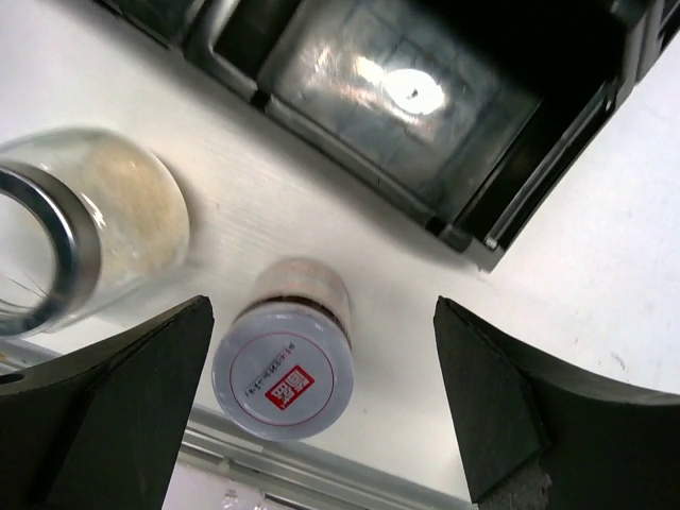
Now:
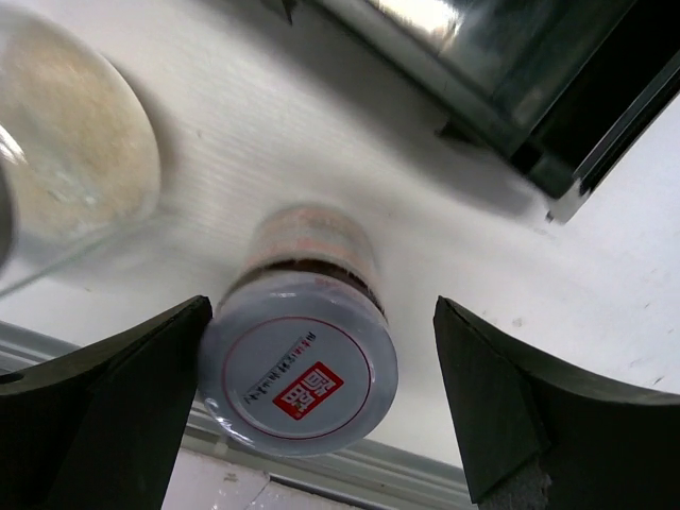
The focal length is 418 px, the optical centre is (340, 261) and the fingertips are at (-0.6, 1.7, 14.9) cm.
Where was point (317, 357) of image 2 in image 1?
[296, 361]
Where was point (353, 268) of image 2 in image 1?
[325, 302]
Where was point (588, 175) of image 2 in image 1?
[500, 236]
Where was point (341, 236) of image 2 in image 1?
[319, 280]
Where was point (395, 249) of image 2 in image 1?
[365, 293]
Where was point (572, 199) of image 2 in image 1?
[484, 253]
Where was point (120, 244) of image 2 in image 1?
[153, 290]
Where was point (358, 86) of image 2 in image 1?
[334, 171]
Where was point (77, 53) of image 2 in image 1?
[137, 154]
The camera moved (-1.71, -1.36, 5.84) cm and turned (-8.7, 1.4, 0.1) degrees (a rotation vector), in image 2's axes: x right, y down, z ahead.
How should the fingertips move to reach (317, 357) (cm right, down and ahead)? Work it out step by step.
Same point in image 1: (296, 361)
Lens distortion: small
Corrected for the turn = (296, 361) rotated by (8.7, -1.4, -0.1) degrees = (287, 296)
Shift in y = 296 - 357 = -61 px
Pixels from centre = 296 - 261 = 35 px
Depth = (focal length · move down - pixels from centre · move ahead) / shift = (418 · (-1.36) - 35 · 5.84) / (-61) = (-568.48 - 204.4) / (-61) = -772.88 / (-61) = 12.7 cm
Right of the camera = (x - centre x) · depth / focal length = (317 - 340) · 12.7 / 418 = -0.7 cm
Down from the camera = (y - centre y) · depth / focal length = (357 - 261) · 12.7 / 418 = 2.9 cm
From the fingertips = (right, down, depth) - fingertips = (-0.7, 2.9, 12.7) - (-0.6, 1.7, 14.9) = (-0.1, 1.2, -2.2) cm
Is that point where the fingertips would close? yes
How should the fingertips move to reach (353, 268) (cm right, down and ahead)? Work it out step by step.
Same point in image 1: (325, 302)
Lens distortion: small
Corrected for the turn = (325, 302) rotated by (8.7, -1.4, -0.1) degrees = (315, 238)
Shift in x = 315 - 353 = -38 px
Pixels from centre = 315 - 340 = -25 px
Depth = (focal length · move right - pixels from centre · move ahead) / shift = (418 · (-1.71) - (-25) · 5.84) / (-38) = (-714.78 - (-146)) / (-38) = -568.78 / (-38) = 15.0 cm
Right of the camera = (x - centre x) · depth / focal length = (353 - 340) · 15.0 / 418 = 0.5 cm
Down from the camera = (y - centre y) · depth / focal length = (268 - 261) · 15.0 / 418 = 0.3 cm
From the fingertips = (right, down, depth) - fingertips = (0.5, 0.3, 15.0) - (-0.6, 1.7, 14.9) = (1.1, -1.4, 0.1) cm
Is that point where the fingertips would close? maybe
